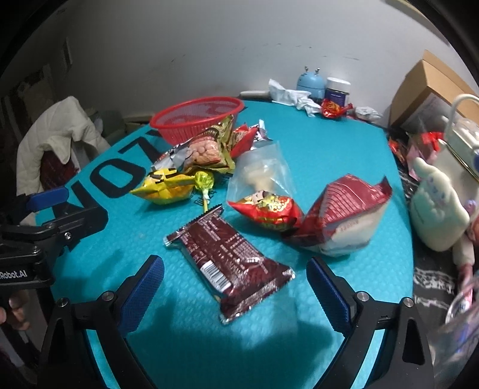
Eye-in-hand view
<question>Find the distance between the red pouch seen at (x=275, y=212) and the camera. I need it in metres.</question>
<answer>0.154m</answer>
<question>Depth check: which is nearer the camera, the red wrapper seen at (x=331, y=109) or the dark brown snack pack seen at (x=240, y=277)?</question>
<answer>the dark brown snack pack</answer>
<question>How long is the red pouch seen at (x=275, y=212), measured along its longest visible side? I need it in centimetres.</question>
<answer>6.2cm</answer>
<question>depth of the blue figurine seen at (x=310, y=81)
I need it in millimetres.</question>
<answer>382mm</answer>
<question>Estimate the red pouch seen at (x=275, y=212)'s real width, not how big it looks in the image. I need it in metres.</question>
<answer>0.031m</answer>
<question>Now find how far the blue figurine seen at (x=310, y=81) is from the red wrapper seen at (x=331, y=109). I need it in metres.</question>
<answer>0.109m</answer>
